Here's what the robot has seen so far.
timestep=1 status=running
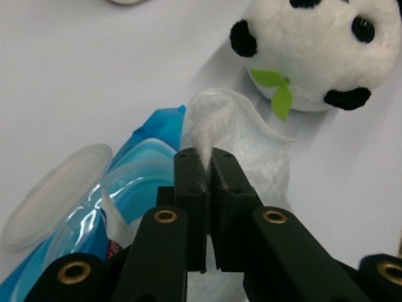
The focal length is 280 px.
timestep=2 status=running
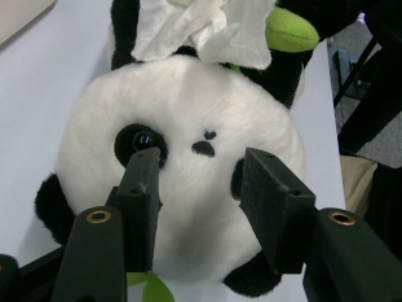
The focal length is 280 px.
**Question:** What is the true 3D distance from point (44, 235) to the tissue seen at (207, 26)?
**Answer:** Roughly 166 mm.

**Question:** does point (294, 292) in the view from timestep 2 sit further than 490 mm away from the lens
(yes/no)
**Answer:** No.

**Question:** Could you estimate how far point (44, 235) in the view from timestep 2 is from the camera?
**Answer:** Roughly 182 mm.

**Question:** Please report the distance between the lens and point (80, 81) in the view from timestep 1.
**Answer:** Roughly 284 mm.

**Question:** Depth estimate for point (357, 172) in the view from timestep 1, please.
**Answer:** Roughly 282 mm.

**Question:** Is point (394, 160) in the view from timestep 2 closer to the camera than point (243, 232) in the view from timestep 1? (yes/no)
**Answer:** No.

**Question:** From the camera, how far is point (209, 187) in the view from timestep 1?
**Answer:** Roughly 97 mm.

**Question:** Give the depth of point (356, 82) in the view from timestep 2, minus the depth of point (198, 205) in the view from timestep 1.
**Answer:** 1336 mm.

